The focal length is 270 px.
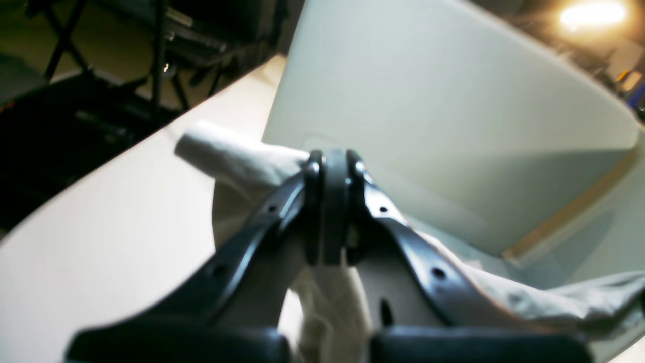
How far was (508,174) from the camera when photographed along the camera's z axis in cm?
62.5

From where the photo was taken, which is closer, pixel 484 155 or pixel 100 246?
pixel 100 246

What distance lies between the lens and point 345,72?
0.526 m

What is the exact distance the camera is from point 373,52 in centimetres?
50.5

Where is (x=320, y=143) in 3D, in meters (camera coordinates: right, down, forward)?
(-0.016, -0.091, 0.611)

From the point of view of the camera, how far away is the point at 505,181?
0.635m

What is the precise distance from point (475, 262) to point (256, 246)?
772mm

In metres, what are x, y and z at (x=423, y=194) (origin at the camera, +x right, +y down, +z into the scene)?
(0.232, 0.024, 0.669)

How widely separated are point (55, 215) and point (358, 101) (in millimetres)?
541

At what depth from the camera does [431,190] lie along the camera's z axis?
0.662 metres

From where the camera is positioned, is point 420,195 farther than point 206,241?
Yes

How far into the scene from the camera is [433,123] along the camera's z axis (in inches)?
22.49

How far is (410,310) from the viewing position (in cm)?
6.5

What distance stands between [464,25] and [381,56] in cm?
14.8

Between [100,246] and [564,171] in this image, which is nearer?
[100,246]

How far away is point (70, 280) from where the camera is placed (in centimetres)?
34.7

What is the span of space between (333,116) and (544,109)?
0.422m

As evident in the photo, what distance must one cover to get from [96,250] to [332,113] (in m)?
0.458

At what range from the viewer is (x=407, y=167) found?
631mm

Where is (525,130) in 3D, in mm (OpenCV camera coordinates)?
(412, -113, 568)

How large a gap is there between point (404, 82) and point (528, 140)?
0.300m
